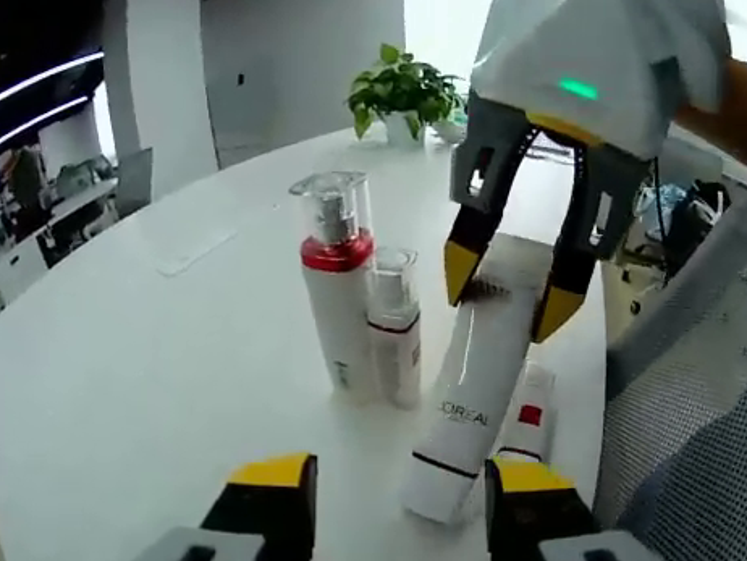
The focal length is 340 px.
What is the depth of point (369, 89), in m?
0.945
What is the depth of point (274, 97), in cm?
274.6
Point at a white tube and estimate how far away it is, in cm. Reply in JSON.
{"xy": [495, 314], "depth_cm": 18.9}
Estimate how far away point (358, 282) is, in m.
0.195
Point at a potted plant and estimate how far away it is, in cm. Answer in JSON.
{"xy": [405, 92], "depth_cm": 91.9}
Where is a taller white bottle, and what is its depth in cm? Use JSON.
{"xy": [337, 251], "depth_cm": 18.7}
